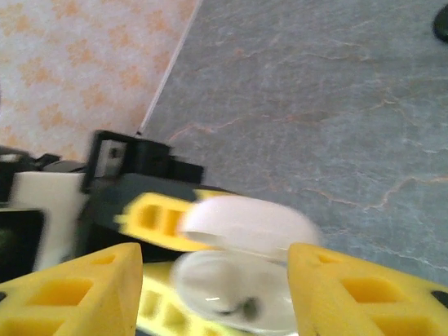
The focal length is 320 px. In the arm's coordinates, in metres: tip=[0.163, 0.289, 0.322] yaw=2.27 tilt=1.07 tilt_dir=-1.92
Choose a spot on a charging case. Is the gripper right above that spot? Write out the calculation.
Charging case: pixel (233, 285)
Spot straight below the gripper: (233, 258)
Error right in the image ≈ -0.003 m
Error up in the image ≈ -0.008 m
Image right, in the arm's axes = (cos(yaw), sin(yaw)) = (cos(2.27), sin(2.27)) = (-0.644, 0.765)
Image up, in the arm's axes = (-sin(yaw), cos(yaw)) = (-0.765, -0.644)
Move = error right × image right + error up × image up = -0.003 × (-0.644, 0.765) + (-0.008) × (-0.765, -0.644) = (0.008, 0.003) m
Target = tip + move = (0.163, 0.289) + (0.008, 0.003) = (0.171, 0.292) m
Length of the move = √(0.008² + 0.003²) = 0.009 m
Lined up (within 0.02 m)? 0.009 < 0.02, so yes
